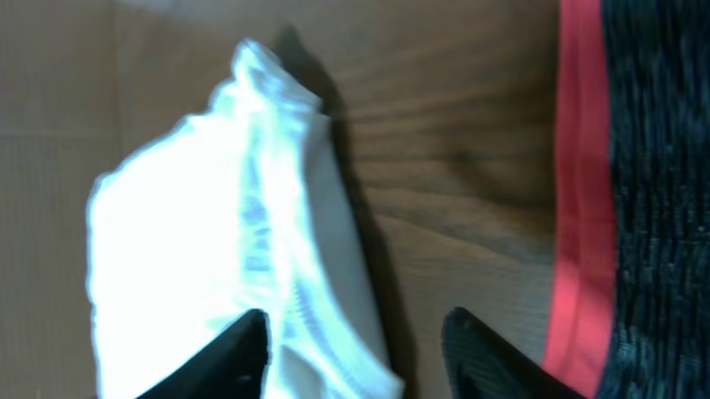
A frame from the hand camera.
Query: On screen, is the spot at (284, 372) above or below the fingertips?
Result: In the shot, the spot at (284, 372) is below the fingertips.
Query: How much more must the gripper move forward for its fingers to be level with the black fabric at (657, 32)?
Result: About 0.036 metres along the axis.
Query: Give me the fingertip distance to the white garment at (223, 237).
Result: That's about 0.103 metres.
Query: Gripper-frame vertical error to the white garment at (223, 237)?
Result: In the gripper's frame, the vertical correction needed to align with the white garment at (223, 237) is 0.021 metres down.
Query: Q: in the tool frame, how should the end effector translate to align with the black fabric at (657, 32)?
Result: Move the gripper 0.082 metres right and 0.070 metres up.
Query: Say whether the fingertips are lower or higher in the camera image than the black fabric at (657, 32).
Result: The fingertips are lower in the camera image.
